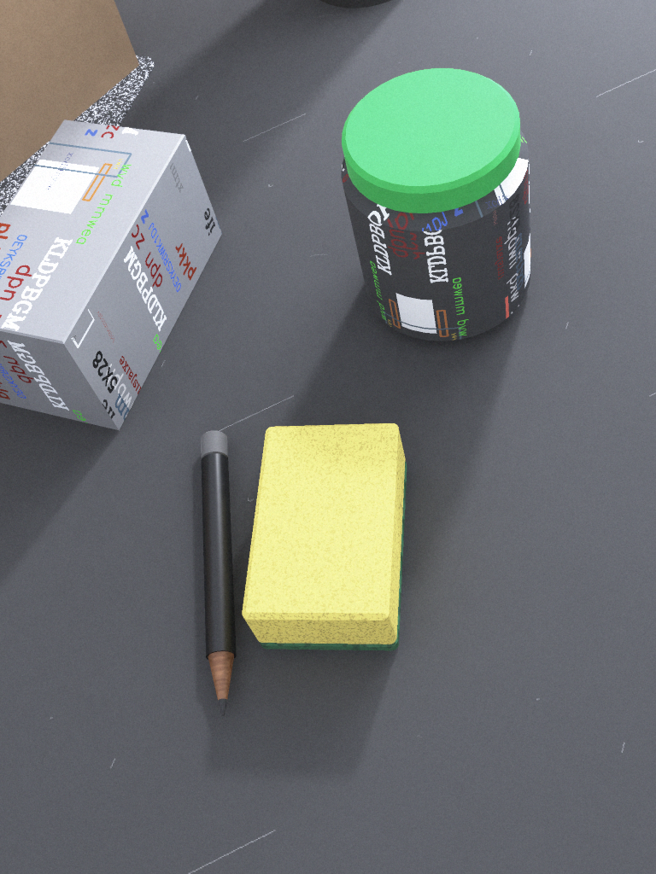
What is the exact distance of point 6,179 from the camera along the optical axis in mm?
608

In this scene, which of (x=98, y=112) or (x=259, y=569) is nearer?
(x=259, y=569)

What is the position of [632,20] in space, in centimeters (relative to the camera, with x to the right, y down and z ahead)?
(17.1, -23.5, 58.8)

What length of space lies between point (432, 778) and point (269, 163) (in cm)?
34.5

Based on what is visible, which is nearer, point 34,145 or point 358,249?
point 358,249

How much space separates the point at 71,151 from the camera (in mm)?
504

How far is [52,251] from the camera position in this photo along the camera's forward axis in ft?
1.540

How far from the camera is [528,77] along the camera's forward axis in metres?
0.578

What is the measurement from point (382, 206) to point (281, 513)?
132 millimetres

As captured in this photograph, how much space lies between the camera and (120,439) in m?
0.494

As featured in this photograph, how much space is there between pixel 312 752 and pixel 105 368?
19.4 centimetres

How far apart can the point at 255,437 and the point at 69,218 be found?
5.20 inches

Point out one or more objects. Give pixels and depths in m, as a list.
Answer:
- box [98, 268]: 0.459 m
- jar [439, 202]: 0.414 m

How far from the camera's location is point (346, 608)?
1.281ft

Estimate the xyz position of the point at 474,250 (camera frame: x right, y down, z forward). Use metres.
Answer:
(0.061, -0.078, 0.436)

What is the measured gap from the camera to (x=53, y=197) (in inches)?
19.24

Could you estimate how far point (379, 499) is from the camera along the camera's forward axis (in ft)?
1.354

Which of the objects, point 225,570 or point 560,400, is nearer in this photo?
point 225,570
